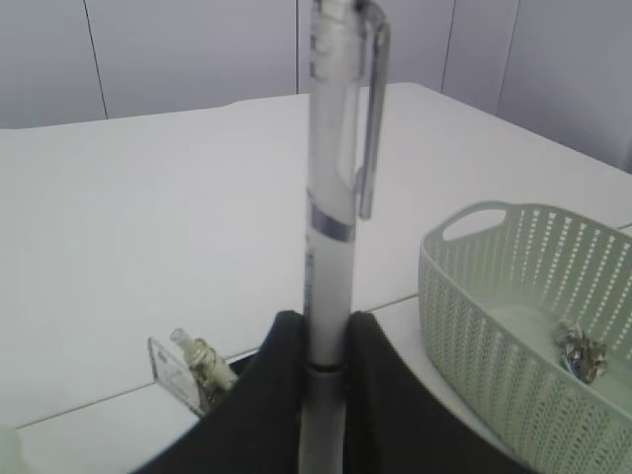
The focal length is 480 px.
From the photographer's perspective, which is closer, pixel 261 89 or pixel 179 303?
pixel 179 303

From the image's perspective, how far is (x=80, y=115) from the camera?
0.92 metres

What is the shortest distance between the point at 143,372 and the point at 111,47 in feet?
2.38

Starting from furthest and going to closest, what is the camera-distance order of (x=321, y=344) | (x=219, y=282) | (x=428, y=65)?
1. (x=428, y=65)
2. (x=219, y=282)
3. (x=321, y=344)

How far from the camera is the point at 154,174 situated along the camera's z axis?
639mm

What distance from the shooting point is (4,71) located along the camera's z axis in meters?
0.84

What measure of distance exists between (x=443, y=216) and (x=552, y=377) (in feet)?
1.07

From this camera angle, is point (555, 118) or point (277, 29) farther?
point (277, 29)

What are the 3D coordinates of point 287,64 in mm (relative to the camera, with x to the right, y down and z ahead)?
(-60, -333, 1036)

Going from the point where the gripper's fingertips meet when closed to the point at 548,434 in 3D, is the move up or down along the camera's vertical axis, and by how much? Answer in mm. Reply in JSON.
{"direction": "down", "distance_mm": 83}

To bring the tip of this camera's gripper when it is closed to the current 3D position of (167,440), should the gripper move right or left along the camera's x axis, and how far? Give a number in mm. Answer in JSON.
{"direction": "left", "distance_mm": 95}

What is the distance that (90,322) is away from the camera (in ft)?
1.30

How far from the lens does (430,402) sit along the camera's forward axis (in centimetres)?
8.0

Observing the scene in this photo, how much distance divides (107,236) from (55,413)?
22.1 centimetres

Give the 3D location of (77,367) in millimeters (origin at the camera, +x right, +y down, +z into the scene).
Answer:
(-173, 106, 354)

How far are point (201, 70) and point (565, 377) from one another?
0.89 metres

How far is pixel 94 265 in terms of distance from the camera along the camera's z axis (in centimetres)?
46.4

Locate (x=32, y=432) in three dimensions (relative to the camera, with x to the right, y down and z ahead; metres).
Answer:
(-0.179, 0.133, 0.309)

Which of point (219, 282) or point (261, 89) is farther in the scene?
point (261, 89)

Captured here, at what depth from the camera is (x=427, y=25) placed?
1121 millimetres

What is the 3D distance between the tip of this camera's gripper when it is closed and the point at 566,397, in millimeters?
180

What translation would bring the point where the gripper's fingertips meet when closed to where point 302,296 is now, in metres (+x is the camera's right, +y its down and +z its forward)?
(-0.014, 0.035, 0.310)

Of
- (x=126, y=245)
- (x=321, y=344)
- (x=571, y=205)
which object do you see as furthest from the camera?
(x=571, y=205)

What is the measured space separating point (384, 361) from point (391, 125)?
0.76 meters

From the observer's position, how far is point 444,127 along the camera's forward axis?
32.26 inches

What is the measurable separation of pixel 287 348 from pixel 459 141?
28.52 inches

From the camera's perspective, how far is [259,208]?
22.29 inches
